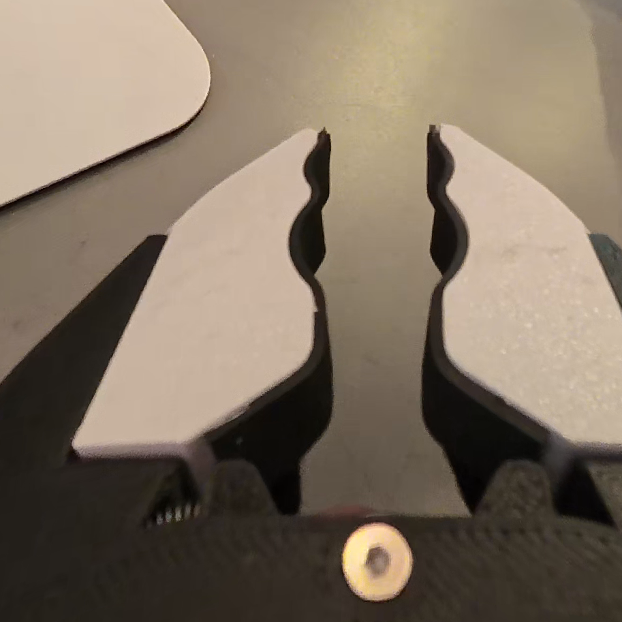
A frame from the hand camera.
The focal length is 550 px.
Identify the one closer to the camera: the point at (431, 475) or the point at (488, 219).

When the point at (431, 475) and the point at (488, 219) are compared by distance to the camera, the closer is the point at (488, 219).

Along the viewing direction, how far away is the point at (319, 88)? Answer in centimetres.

Looking through the camera, the point at (319, 88) is about 20.5 cm away.

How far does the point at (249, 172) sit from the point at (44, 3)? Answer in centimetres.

The actual distance between the point at (44, 3) and the point at (249, 172) is close to 13.1 cm.

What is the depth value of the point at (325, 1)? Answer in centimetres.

The camera is separated from the point at (325, 1) by 22.0 cm.

